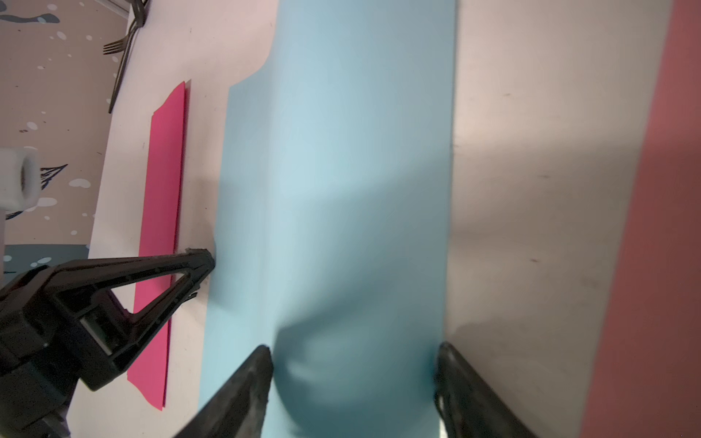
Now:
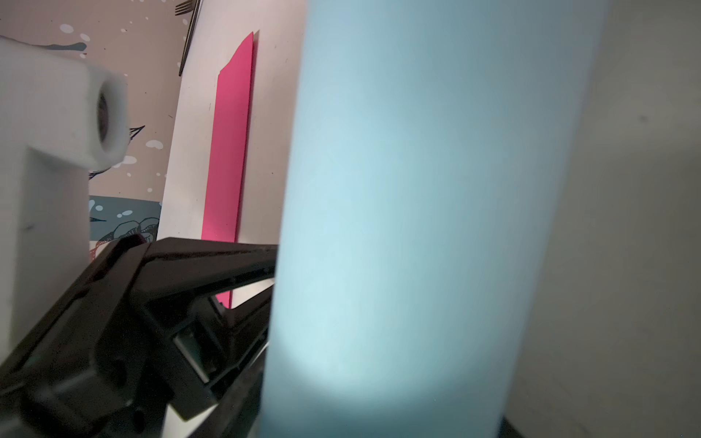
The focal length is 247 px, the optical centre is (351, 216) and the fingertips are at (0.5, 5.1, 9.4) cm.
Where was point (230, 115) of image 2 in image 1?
[164, 155]
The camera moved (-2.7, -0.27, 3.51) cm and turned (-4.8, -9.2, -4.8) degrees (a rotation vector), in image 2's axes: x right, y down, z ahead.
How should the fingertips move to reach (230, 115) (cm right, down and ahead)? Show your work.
Match in image 1: (164, 155)
Lens distortion: small, but non-square pixels can throw off triangulation
Depth ≈ 26.5 cm
Right of the camera ≈ -13.1 cm
Down from the camera ≈ -10.2 cm
From the fingertips = (right, down, depth) - fingertips = (-13.1, -10.2, 26.5) - (0.5, 5.1, 9.4) = (-13.6, -15.3, 17.1) cm
Would the fingertips close on that exact spot? no
